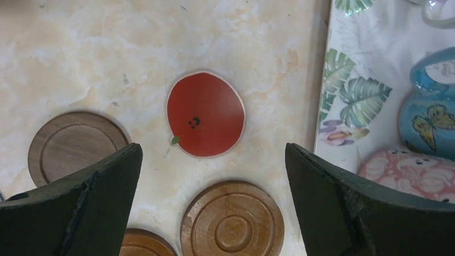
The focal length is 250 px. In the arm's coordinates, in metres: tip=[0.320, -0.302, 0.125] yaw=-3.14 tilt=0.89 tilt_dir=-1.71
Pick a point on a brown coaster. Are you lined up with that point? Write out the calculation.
Brown coaster: pixel (80, 137)
Where the gripper would land if it went straight down: (193, 136)
Gap right in the image ≈ -0.105 m
Gap up in the image ≈ 0.000 m
Image right, in the arm's axes = (cos(yaw), sin(yaw)) = (cos(-3.14), sin(-3.14)) = (-1.000, -0.002)
Image up, in the arm's axes = (-sin(yaw), cos(yaw)) = (0.002, -1.000)
Move = gap right × image right + gap up × image up = -0.105 × (-1.000, -0.002) + 0.000 × (0.002, -1.000) = (0.105, 0.000) m
Target = tip + move = (0.320, -0.302) + (0.105, 0.000) = (0.425, -0.302) m
Length of the move = √(0.105² + 0.000²) = 0.105 m
Lined up (within 0.02 m)? 0.105 ≥ 0.02, so no
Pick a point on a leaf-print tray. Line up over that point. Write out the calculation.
Leaf-print tray: pixel (381, 39)
Where the gripper would land if it went straight down: (193, 136)
Gap right in the image ≈ 0.211 m
Gap up in the image ≈ 0.110 m
Image right, in the arm's axes = (cos(yaw), sin(yaw)) = (cos(-3.14), sin(-3.14)) = (-1.000, -0.002)
Image up, in the arm's axes = (-sin(yaw), cos(yaw)) = (0.002, -1.000)
Move = gap right × image right + gap up × image up = 0.211 × (-1.000, -0.002) + 0.110 × (0.002, -1.000) = (-0.211, -0.110) m
Target = tip + move = (0.320, -0.302) + (-0.211, -0.110) = (0.109, -0.412) m
Length of the move = √((-0.211)² + (-0.110)²) = 0.238 m
Lined up already (within 0.02 m)? 0.238 ≥ 0.02, so no
